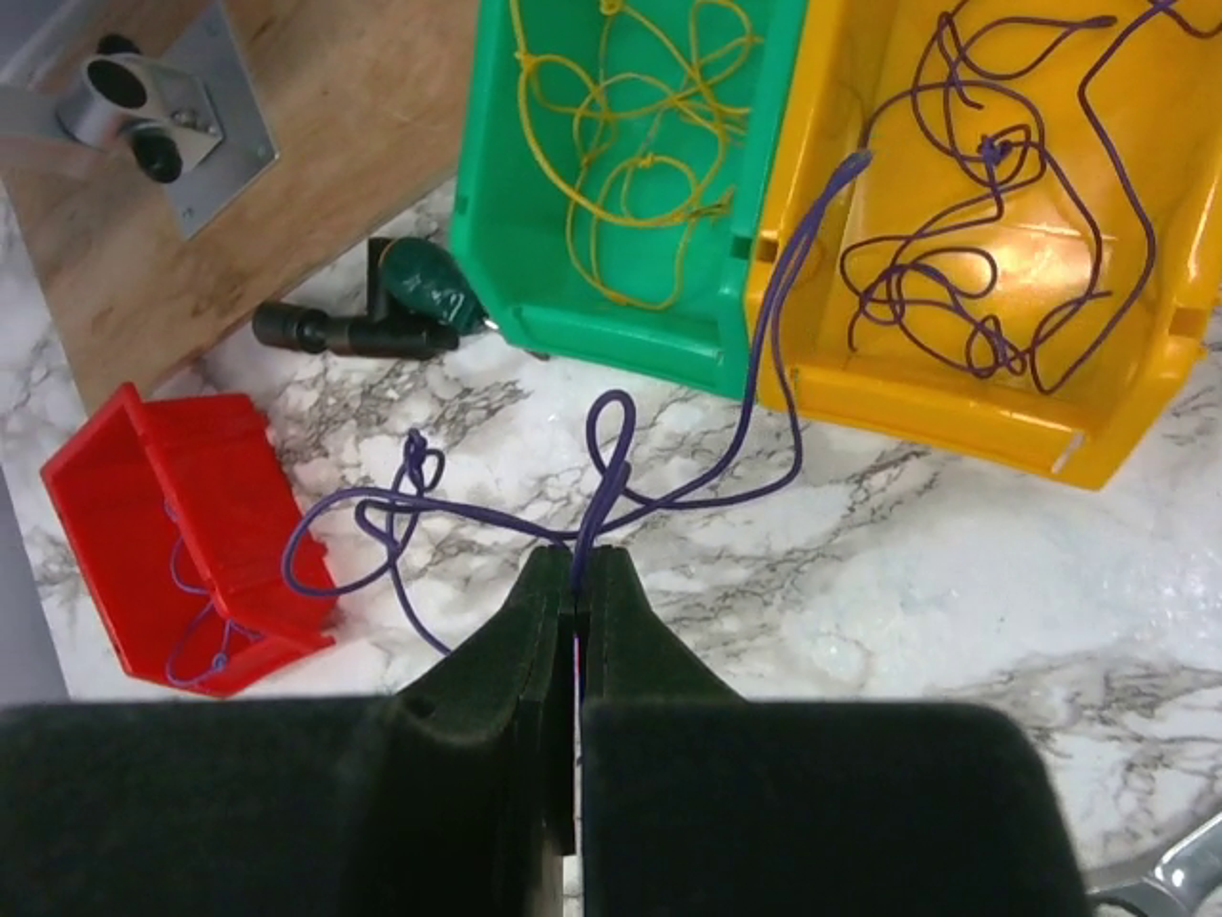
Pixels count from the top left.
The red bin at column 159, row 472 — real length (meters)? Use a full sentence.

Lengthwise, the red bin at column 159, row 472 comes in at around 0.19 meters.

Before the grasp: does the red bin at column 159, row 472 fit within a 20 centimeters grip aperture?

Yes.

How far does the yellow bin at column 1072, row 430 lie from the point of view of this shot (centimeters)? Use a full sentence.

Seen from the camera, the yellow bin at column 1072, row 430 lies at a depth of 23 centimeters.

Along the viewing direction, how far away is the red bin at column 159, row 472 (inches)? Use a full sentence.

The camera is separated from the red bin at column 159, row 472 by 16 inches.

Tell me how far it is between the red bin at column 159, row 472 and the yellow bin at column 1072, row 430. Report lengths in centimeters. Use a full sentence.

The direct distance between the red bin at column 159, row 472 and the yellow bin at column 1072, row 430 works out to 43 centimeters.

